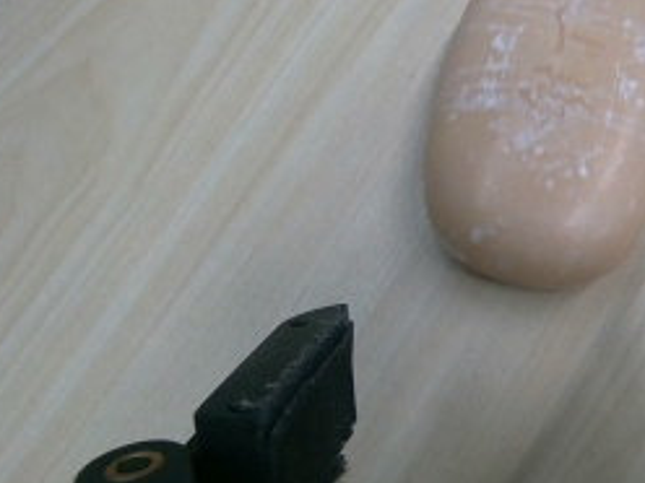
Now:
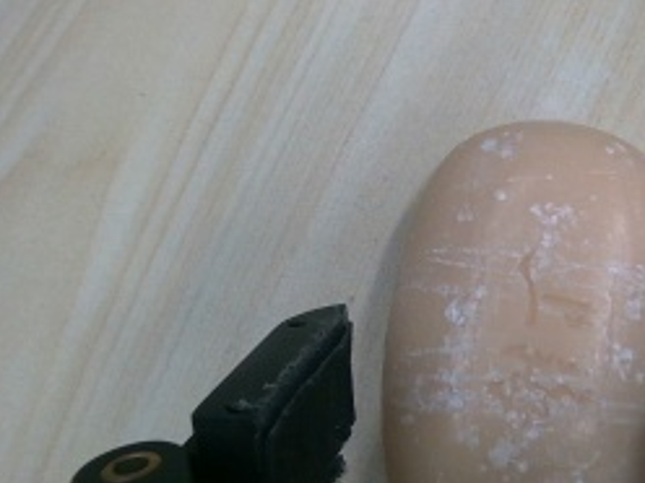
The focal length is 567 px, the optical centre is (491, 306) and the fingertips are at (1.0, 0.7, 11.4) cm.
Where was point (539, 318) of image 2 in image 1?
[565, 49]
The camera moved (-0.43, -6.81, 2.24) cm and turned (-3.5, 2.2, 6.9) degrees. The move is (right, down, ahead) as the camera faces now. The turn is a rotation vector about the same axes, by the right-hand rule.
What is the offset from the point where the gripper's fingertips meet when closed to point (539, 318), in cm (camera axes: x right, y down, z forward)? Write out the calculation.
Match in image 1: (565, 49)
Lens distortion: small
Without the rotation = (565, 49) rotated by (3.5, -2.2, -6.9) degrees = (511, 1)
Disparity in y = 1 - 318 = -317 px
Pixels from centre = 1 - 306 = -305 px
Depth = (focal length * move down - pixels from centre * move ahead) / disparity = (567 * (-6.81) - (-305) * 2.24) / (-317) = (-3861.27 - (-683.2)) / (-317) = -3178.07 / (-317) = 10.0 cm
Right of the camera = (x - centre x) * depth / focal length = (539 - 491) * 10.0 / 567 = 0.8 cm
Down from the camera = (y - centre y) * depth / focal length = (318 - 306) * 10.0 / 567 = 0.2 cm
Offset = (right, down, depth) - fingertips = (0.8, 0.2, 10.0) - (1.0, 0.7, 11.4) = (-0.2, -0.5, -1.4) cm
Between the fingers? yes
